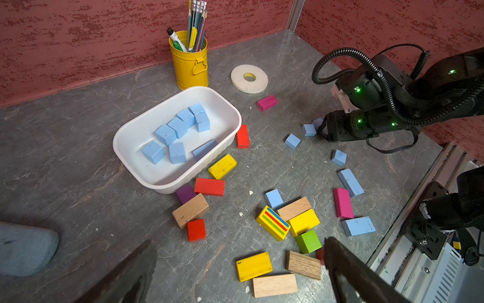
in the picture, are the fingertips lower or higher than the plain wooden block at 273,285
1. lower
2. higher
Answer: 2
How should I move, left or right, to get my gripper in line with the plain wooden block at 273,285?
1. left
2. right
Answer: 2
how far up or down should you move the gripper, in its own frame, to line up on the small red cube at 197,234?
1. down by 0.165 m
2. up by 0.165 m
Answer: 1
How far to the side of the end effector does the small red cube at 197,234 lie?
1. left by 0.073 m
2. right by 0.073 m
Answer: 1
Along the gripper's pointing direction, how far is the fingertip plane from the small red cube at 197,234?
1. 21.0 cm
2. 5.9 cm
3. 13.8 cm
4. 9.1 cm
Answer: 3
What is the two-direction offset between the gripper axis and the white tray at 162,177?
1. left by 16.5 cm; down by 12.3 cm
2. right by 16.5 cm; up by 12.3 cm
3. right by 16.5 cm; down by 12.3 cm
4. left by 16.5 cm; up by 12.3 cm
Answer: 1
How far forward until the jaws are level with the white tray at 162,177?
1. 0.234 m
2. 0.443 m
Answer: 1
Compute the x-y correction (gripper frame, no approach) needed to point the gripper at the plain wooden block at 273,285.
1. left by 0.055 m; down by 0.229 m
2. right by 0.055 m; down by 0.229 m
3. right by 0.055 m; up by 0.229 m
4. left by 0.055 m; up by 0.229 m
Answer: 2
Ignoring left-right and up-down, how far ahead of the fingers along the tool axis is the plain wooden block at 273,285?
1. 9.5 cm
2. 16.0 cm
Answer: 1
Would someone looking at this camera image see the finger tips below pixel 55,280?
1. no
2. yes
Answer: 1
